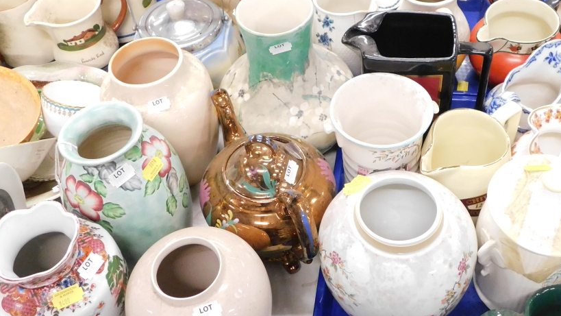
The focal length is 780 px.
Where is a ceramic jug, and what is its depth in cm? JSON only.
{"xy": [266, 190], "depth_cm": 87.2}
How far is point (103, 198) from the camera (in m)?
0.828
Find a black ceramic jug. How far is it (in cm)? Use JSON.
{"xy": [418, 51], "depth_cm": 102.1}
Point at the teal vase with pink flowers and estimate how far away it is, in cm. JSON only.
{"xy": [122, 177], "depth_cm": 82.1}
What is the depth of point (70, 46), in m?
1.100
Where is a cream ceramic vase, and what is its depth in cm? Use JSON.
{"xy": [61, 288], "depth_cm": 78.2}
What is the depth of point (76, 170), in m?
0.815
